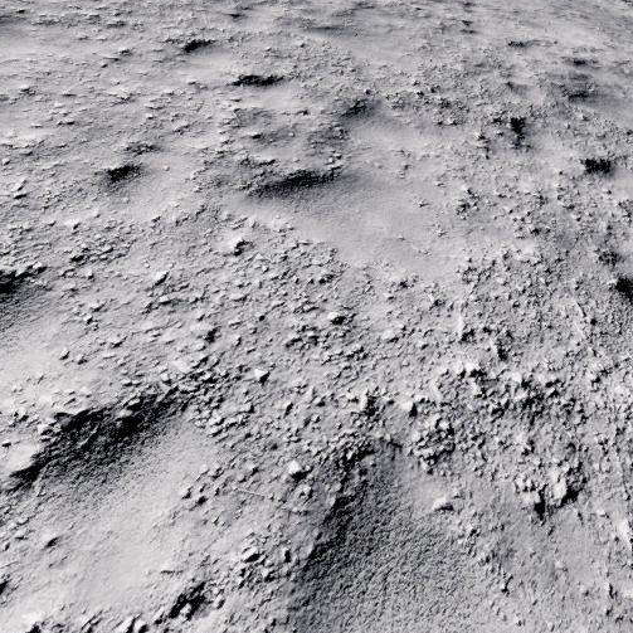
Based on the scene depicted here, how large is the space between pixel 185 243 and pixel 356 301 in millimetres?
1196

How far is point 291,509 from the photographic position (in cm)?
177

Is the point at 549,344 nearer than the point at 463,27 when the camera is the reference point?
Yes

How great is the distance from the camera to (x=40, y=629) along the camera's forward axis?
4.40ft

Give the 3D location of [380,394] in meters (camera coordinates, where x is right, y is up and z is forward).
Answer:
(0.35, -0.43, 2.25)

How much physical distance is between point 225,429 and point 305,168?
2456 mm

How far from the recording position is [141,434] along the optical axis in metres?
1.81

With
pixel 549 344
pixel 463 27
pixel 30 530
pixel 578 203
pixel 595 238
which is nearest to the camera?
pixel 30 530

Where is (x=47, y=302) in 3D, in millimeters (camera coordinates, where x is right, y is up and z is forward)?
(-1478, 76, 2114)

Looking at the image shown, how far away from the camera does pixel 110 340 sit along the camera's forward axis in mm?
2062

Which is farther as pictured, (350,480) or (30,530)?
(350,480)

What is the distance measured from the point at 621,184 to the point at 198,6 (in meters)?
5.93

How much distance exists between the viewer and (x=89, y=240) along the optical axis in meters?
2.45

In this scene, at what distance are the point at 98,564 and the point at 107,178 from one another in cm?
250

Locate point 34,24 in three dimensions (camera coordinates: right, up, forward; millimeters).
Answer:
(-3132, 3239, 4222)

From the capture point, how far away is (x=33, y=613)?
1360 millimetres

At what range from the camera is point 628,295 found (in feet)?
11.2

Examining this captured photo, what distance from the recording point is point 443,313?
2.77 metres

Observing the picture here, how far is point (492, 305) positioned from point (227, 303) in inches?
73.6

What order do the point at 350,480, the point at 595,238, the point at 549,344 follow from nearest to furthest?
the point at 350,480 < the point at 549,344 < the point at 595,238

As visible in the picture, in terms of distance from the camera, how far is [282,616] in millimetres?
1532

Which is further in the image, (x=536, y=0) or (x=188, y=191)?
(x=536, y=0)

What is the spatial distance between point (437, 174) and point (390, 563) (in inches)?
134
